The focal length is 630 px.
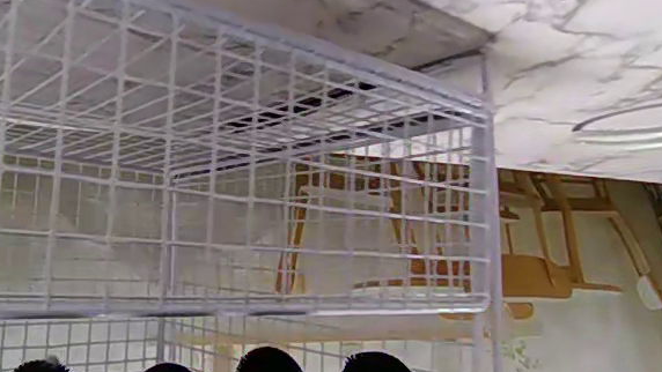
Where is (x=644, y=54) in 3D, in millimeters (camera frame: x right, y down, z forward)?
(135, -57, 283)

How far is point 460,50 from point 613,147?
0.821ft

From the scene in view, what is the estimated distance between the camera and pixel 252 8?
227 millimetres

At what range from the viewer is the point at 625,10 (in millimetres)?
238

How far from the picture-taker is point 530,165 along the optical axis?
548 mm

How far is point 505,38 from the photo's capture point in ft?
0.86

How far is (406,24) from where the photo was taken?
9.74 inches

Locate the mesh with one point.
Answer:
(28, 149)

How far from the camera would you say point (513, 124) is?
403mm

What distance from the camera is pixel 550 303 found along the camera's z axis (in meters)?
0.85

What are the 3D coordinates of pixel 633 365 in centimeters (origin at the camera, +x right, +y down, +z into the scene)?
(40.3, 24.1, 87.1)

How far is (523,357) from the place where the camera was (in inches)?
31.16
